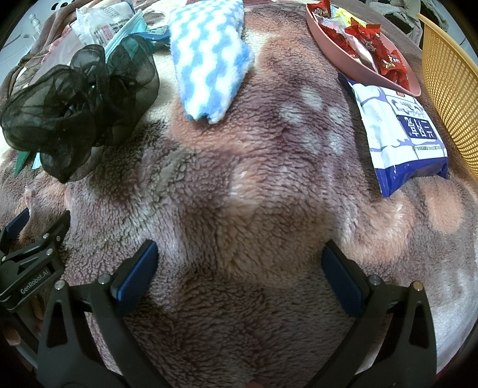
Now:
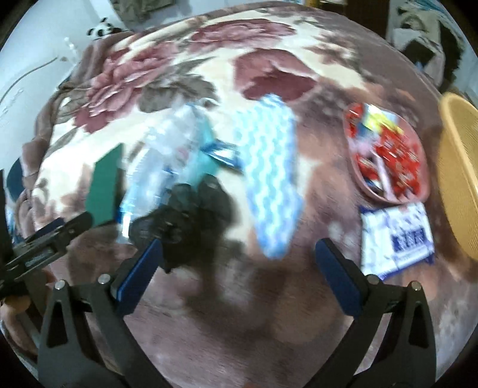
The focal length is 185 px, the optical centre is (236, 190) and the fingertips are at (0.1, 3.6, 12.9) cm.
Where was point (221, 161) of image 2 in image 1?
[149, 40]
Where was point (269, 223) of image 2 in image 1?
[198, 65]
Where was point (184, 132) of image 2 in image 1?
[113, 17]
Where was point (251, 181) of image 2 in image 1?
[177, 31]
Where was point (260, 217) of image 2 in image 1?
[184, 60]
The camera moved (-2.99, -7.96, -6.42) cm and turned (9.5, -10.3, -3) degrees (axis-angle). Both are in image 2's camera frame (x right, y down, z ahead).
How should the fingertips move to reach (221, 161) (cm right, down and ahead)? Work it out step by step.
Match in image 1: (149, 40)
Lens distortion: too large to triangulate
Depth: about 19.8 cm
Right of the camera = (x - centre x) * depth / focal length = (221 - 236) * 19.8 / 185 = -1.6 cm
Down from the camera = (y - centre y) * depth / focal length = (161 - 190) * 19.8 / 185 = -3.1 cm
Offset = (right, down, depth) - fingertips = (-1.6, -3.1, 19.8) - (0.1, 3.6, 12.9) = (-1.7, -6.7, 6.9) cm
Would the fingertips close on that exact spot? no
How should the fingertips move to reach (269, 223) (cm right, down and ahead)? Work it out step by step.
Match in image 1: (198, 65)
Lens distortion: too large to triangulate
Depth: about 15.4 cm
Right of the camera: about 2.8 cm
Down from the camera: about 2.9 cm
Offset = (right, down, depth) - fingertips = (2.8, 2.9, 15.4) - (0.1, 3.6, 12.9) = (2.7, -0.7, 2.5) cm
Would the fingertips close on that exact spot? no
